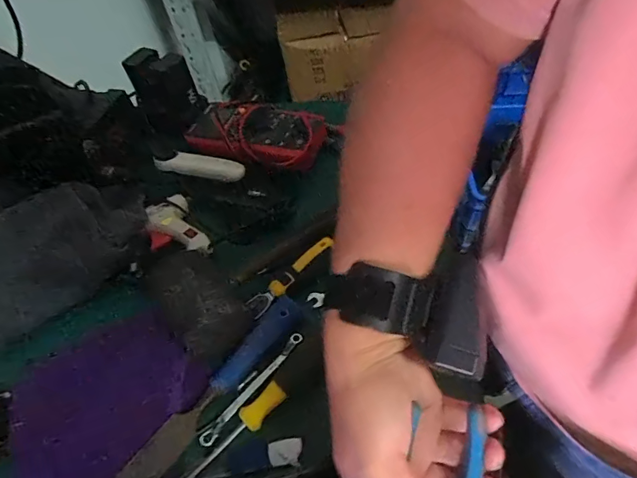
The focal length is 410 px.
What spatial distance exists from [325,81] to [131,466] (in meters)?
1.159

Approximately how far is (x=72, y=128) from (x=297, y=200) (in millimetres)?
284

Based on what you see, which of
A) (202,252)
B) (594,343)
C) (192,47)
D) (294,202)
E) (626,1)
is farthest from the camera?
(192,47)

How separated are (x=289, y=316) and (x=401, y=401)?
0.213 metres

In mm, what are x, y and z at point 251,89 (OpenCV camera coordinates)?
(-273, -623, 1720)

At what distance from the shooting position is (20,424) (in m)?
0.380

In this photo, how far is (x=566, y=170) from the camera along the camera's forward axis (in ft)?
0.631

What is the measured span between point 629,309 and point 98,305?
0.465 m

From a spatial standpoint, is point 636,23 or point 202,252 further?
point 202,252

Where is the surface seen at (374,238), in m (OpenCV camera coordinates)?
(0.035, -0.001, 0.247)

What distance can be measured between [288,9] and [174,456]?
1.457m

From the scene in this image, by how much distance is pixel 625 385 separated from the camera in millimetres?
218

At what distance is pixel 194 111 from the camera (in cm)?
62.6

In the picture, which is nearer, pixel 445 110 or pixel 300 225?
pixel 445 110

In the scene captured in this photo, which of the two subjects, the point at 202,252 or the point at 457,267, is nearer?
the point at 457,267

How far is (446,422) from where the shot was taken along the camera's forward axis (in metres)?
0.261

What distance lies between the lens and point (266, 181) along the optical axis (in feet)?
1.789

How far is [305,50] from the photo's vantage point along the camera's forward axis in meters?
1.264

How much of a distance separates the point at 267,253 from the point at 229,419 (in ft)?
0.565

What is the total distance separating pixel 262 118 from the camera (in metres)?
0.571

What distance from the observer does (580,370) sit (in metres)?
0.250

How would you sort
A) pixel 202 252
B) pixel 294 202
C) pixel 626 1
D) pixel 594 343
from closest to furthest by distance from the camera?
pixel 626 1 → pixel 594 343 → pixel 202 252 → pixel 294 202

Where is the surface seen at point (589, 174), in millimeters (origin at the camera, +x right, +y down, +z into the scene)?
(132, -31, 185)
